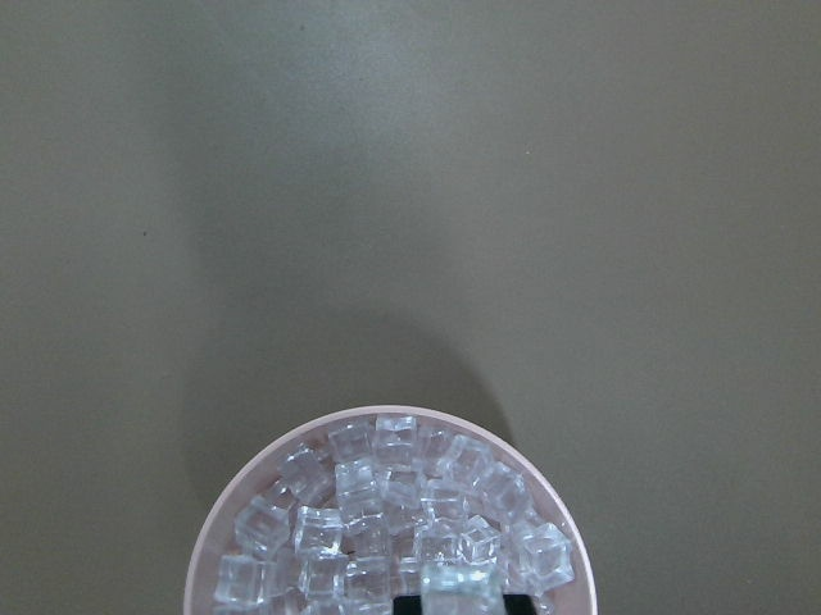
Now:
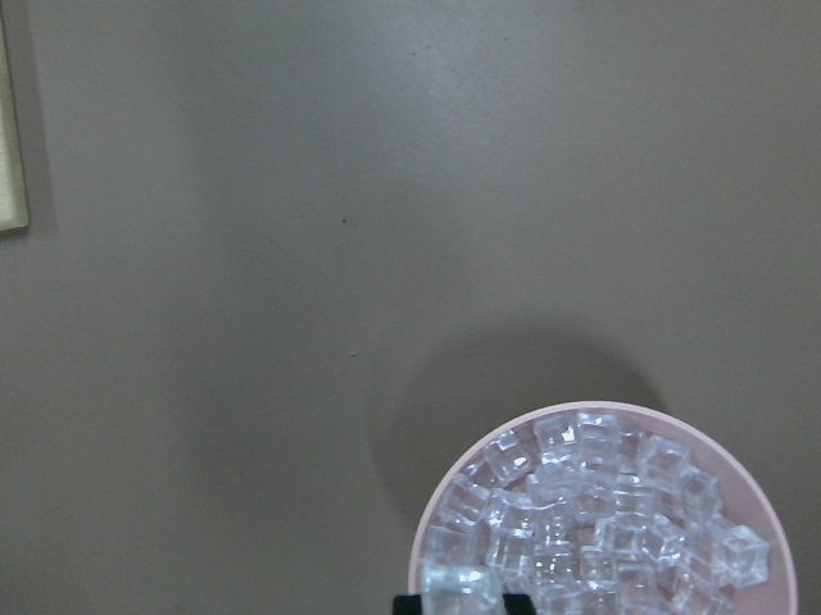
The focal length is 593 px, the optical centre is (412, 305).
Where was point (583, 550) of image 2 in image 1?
[404, 562]
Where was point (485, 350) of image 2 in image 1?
[305, 358]
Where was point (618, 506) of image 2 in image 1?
[432, 513]
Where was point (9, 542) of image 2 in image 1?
out of view
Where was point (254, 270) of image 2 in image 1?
[53, 295]
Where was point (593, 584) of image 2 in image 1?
hidden
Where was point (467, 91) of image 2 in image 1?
[266, 87]
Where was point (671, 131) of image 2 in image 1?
[480, 113]
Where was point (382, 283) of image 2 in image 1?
[191, 297]
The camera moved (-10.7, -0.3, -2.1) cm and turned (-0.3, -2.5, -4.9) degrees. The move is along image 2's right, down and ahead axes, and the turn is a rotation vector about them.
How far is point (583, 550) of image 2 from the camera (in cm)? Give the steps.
Match in image 1: (404, 562)
Lens distortion: small
Without the rotation = (404, 562) rotated by (0.3, 2.5, 4.9) degrees = (408, 558)
Parallax in x = 408 - 583 = -175 px
Pixels from centre = 408 - 412 = -4 px
Depth = (focal length * move right - pixels from centre * move ahead) / parallax = (593 * (-10.7) - (-4) * (-2.1)) / (-175) = (-6345.1 - 8.4) / (-175) = -6353.5 / (-175) = 36.3 cm
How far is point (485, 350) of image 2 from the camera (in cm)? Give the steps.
Match in image 1: (305, 358)
Lens distortion: small
Without the rotation = (305, 358) rotated by (0.3, 2.5, 4.9) degrees = (328, 346)
Parallax in x = 328 - 485 = -157 px
Pixels from centre = 328 - 412 = -84 px
Depth = (focal length * move right - pixels from centre * move ahead) / parallax = (593 * (-10.7) - (-84) * (-2.1)) / (-157) = (-6345.1 - 176.4) / (-157) = -6521.5 / (-157) = 41.5 cm
